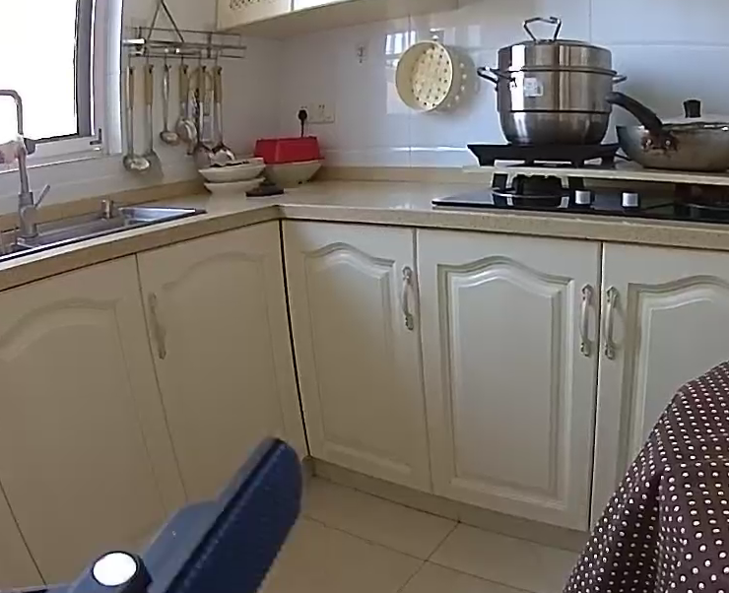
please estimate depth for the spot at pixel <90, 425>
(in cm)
The camera is separated from the spot at pixel <90, 425> by 112.0cm.
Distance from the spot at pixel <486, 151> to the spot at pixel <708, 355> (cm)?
The spot at pixel <486, 151> lies at a distance from the spot at pixel <708, 355> of about 64.9cm.
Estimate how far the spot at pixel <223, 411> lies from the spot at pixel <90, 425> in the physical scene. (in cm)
From the spot at pixel <90, 425> to the spot at pixel <223, 411> it is 37.2cm.
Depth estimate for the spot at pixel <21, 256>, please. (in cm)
From the viewpoint of this photo, the spot at pixel <21, 256> is 103.0cm away.
